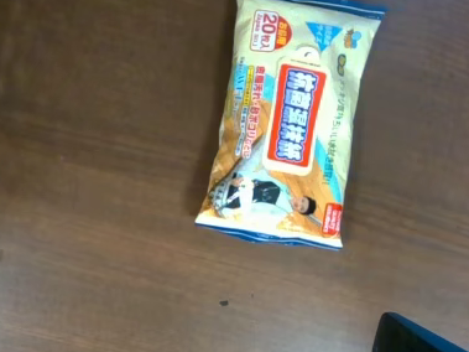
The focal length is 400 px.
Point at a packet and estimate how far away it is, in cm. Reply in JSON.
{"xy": [305, 34], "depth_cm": 35.2}
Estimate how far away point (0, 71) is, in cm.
37.4
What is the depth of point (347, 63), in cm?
36.1
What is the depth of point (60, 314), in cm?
37.8
